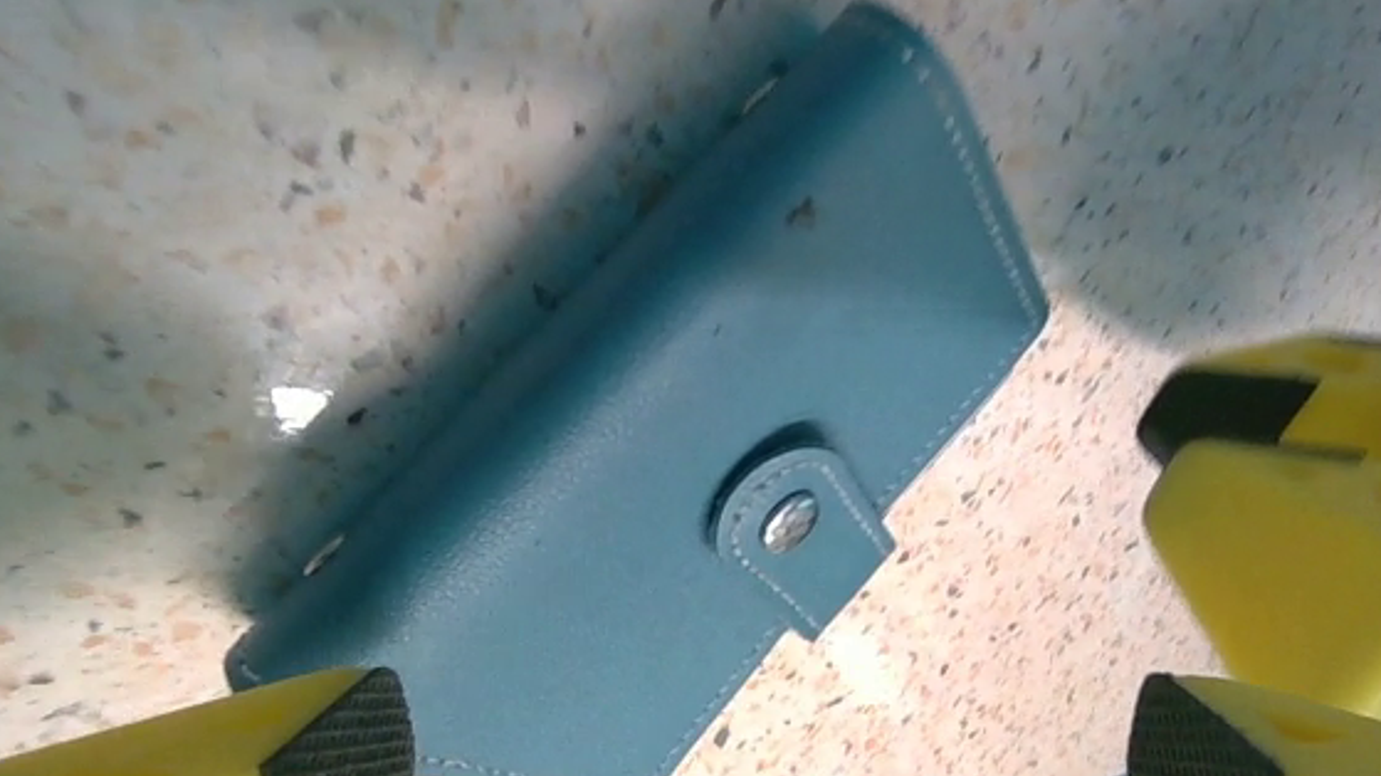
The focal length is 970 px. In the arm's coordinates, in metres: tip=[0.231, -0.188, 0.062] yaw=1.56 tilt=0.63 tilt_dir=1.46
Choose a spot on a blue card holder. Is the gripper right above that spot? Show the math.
Blue card holder: at (660, 497)
Going straight down, the gripper lands at: (608, 534)
Gap right in the picture ≈ 0.007 m
Gap up in the picture ≈ 0.002 m
Picture right, in the arm's axes = (cos(yaw), sin(yaw)) = (cos(1.56), sin(1.56)) = (0.011, 1.000)
Picture up, in the arm's axes = (-sin(yaw), cos(yaw)) = (-1.000, 0.011)
Move = gap right × picture right + gap up × picture up = 0.007 × (0.011, 1.000) + 0.002 × (-1.000, 0.011) = (-0.002, 0.007) m
New position = tip + move = (0.231, -0.188) + (-0.002, 0.007) = (0.229, -0.181) m
Distance to move = √((-0.002)² + 0.007²) = 0.007 m
Lined up (within 0.02 m)? 0.007 < 0.02, so yes
